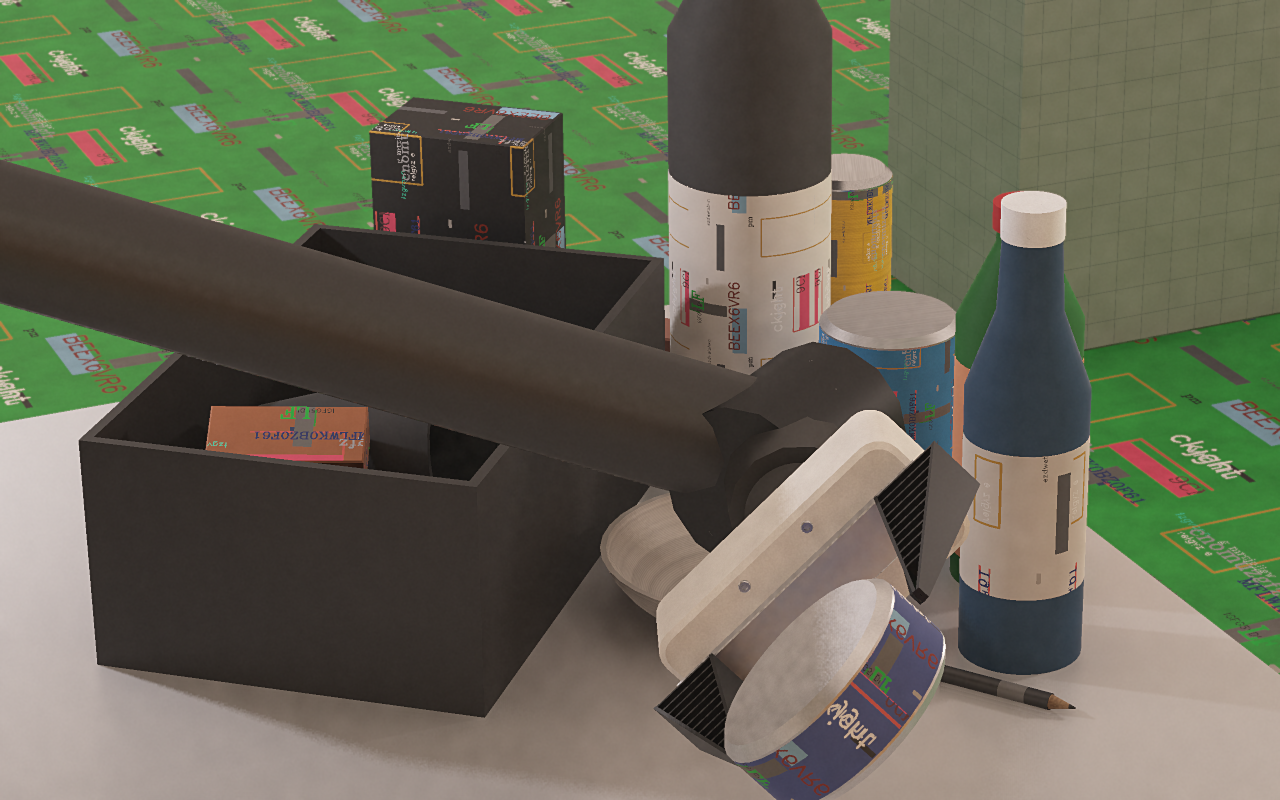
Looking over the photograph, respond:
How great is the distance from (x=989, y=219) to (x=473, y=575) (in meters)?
2.358

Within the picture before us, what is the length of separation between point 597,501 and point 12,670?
1.011 ft

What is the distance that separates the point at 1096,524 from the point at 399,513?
201.0 centimetres

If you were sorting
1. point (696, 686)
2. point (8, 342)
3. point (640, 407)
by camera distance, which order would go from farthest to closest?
point (8, 342)
point (640, 407)
point (696, 686)

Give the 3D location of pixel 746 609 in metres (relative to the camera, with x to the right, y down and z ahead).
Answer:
(0.041, 0.081, 1.370)

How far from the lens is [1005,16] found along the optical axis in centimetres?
381.9

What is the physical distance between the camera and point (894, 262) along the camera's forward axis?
13.704 ft

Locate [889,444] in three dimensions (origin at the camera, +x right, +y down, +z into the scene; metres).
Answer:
(0.095, 0.017, 1.353)

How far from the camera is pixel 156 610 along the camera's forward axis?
170.1cm

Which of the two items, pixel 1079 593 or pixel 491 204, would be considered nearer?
pixel 1079 593

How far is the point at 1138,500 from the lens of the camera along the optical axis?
11.862 ft

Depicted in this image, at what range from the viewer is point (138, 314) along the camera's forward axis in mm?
1446

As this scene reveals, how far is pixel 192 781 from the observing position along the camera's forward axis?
1.617 m

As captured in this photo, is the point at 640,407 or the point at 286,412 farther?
the point at 286,412

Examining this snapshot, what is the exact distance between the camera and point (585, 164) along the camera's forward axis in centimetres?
457.1

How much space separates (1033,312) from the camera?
1.641 m

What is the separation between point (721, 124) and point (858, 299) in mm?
117
